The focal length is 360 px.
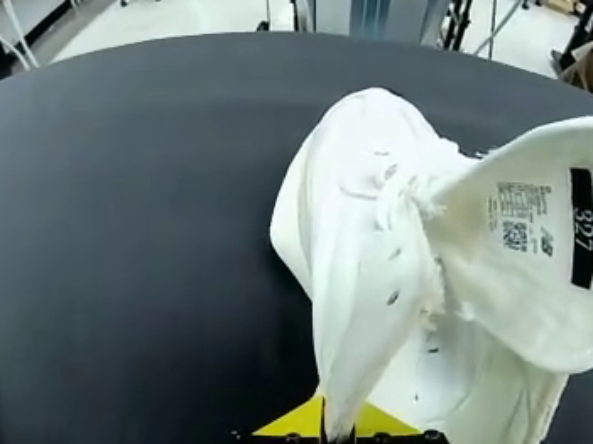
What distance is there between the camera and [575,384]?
0.169 meters

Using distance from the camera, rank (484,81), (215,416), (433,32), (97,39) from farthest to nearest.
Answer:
1. (97,39)
2. (433,32)
3. (484,81)
4. (215,416)

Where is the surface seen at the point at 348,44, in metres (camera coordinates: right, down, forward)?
(0.054, -0.205, 0.370)

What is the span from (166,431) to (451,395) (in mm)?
164

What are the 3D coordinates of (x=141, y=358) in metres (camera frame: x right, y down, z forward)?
(-0.103, 0.085, 0.204)

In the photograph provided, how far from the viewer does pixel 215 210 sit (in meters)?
0.259

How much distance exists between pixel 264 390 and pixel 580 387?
0.215 meters

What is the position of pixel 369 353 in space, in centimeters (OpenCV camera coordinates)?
(2.1, 3.9, 9.9)

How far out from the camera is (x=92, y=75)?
0.393 meters

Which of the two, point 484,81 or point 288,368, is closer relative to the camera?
point 288,368

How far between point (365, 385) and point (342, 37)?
390 mm

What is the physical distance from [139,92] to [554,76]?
2.283m

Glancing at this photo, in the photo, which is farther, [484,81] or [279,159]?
[484,81]

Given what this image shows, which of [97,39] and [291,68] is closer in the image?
[291,68]

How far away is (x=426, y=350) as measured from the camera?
0.453ft

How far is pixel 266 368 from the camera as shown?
197 millimetres

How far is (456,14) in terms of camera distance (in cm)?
110.5

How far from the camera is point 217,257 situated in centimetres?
23.8

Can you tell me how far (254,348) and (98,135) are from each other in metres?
0.271

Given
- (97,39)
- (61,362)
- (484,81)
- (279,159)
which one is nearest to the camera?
(61,362)

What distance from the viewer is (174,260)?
23.9 cm

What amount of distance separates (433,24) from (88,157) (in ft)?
2.357

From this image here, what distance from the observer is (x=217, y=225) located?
0.828 feet
